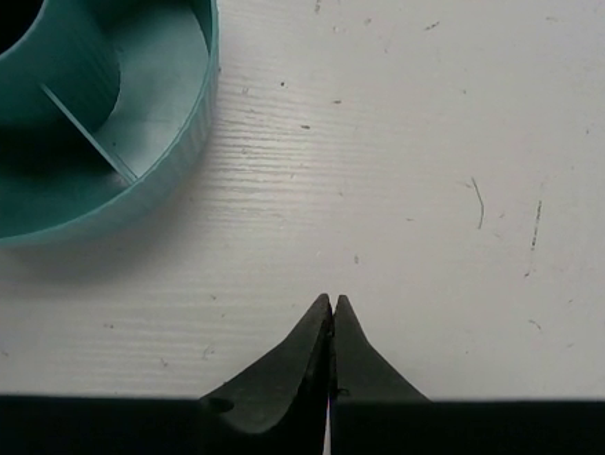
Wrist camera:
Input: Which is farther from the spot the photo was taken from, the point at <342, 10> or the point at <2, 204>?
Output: The point at <342, 10>.
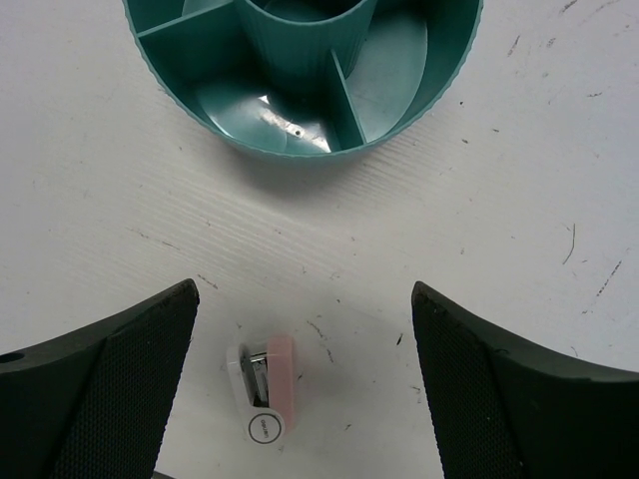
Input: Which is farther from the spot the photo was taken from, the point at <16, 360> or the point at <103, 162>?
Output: The point at <103, 162>.
